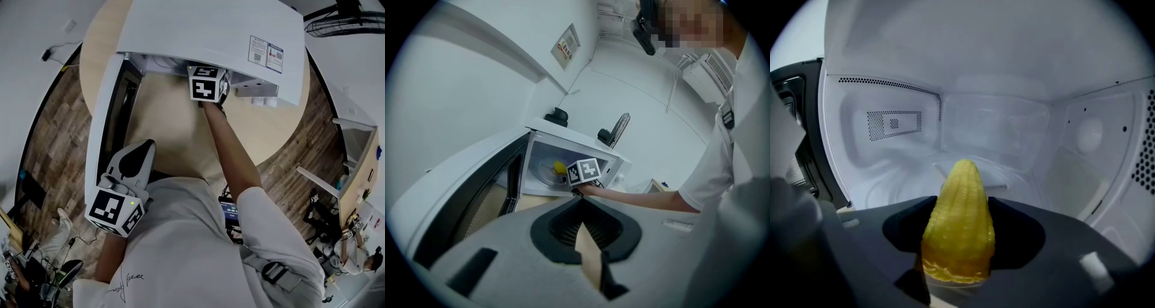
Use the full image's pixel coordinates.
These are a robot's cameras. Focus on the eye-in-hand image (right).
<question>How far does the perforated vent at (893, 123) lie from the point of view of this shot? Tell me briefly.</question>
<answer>It's 17.7 centimeters away.</answer>
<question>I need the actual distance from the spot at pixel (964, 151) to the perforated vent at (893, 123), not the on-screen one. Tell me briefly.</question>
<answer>I get 20.1 centimeters.</answer>
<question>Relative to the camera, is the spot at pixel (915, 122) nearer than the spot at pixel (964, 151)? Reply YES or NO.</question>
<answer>YES.</answer>
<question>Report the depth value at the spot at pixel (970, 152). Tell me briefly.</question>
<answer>Somewhere near 28.4 centimeters.</answer>
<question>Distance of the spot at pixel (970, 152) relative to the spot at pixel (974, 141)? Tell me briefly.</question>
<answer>approx 3.6 centimeters</answer>
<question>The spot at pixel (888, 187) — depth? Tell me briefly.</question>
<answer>Depth: 13.3 centimeters.</answer>
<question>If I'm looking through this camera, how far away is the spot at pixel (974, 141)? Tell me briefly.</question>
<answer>Maybe 27.3 centimeters.</answer>
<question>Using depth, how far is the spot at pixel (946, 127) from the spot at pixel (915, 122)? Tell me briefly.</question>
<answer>Just about 10.0 centimeters.</answer>
